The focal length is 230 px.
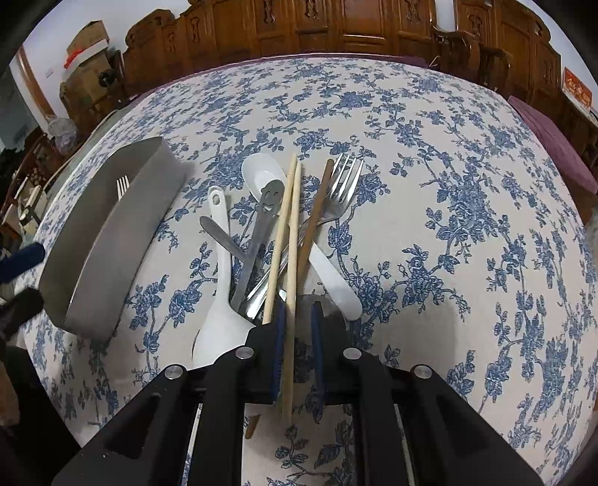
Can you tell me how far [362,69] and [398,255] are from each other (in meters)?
0.412

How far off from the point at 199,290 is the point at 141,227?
0.087m

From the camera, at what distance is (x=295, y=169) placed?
0.191 metres

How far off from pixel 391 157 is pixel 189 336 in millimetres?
228

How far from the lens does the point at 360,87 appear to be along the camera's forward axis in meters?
0.285

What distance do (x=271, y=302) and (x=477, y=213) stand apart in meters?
0.182

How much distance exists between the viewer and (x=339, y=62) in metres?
0.367

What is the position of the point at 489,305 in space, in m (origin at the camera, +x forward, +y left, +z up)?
(0.116, -0.134, -0.037)

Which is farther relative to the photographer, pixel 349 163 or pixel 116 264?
pixel 349 163

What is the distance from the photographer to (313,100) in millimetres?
271

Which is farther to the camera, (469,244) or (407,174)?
(407,174)

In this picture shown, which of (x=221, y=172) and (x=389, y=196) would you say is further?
(x=221, y=172)

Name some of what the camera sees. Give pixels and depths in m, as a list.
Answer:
- brown chopstick [316,213]: 0.160 m
- smiley-handled metal utensil [264,217]: 0.175 m
- metal fork [342,187]: 0.182 m

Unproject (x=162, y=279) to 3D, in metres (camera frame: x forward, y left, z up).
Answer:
(0.165, 0.111, -0.023)

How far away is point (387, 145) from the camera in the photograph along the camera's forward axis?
8.00 inches

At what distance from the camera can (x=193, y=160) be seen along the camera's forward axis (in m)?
0.239

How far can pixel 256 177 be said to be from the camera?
0.620 feet

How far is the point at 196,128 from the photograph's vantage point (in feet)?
0.937
